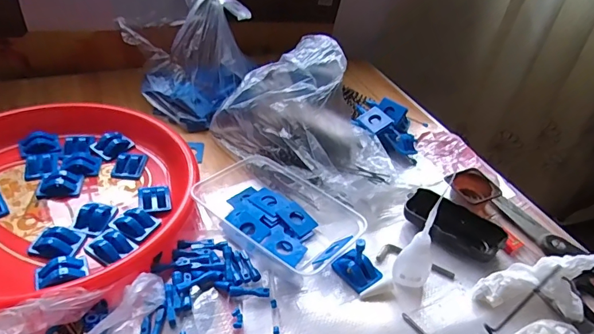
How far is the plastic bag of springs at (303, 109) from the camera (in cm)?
54.9
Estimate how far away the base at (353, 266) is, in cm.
43.7
